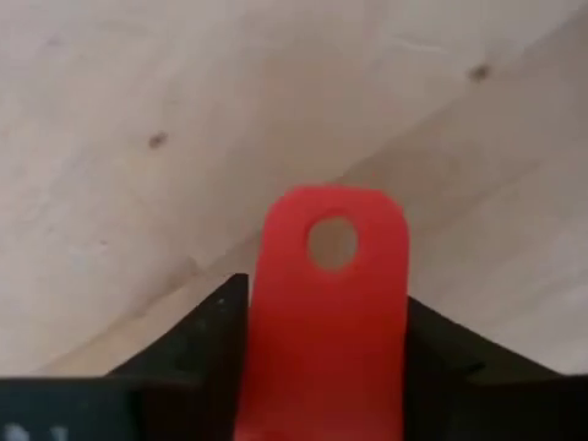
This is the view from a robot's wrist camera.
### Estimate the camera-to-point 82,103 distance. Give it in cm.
10.1 centimeters

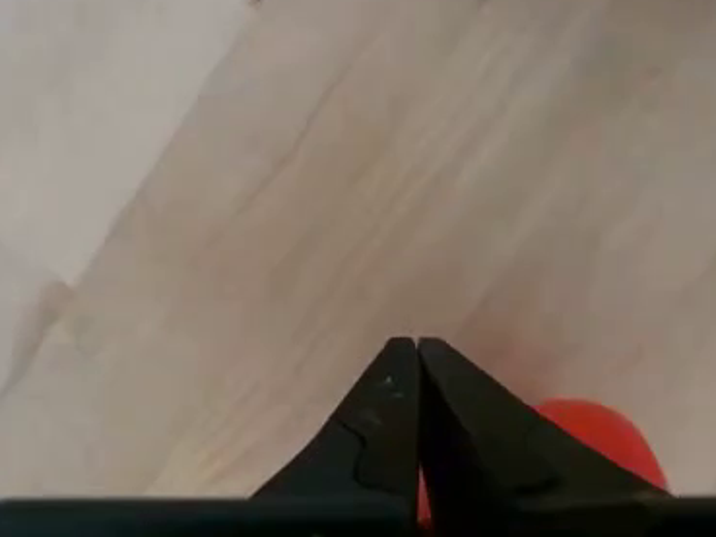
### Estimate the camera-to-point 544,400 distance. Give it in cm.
17.7 centimeters

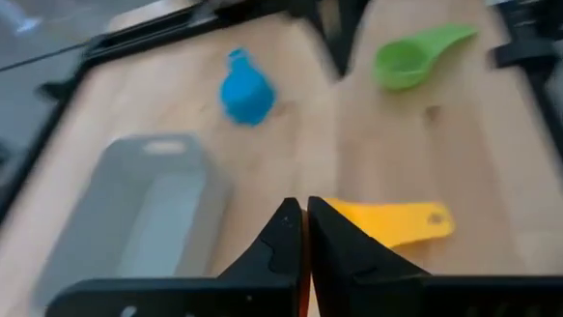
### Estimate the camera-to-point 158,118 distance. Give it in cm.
48.7 centimeters

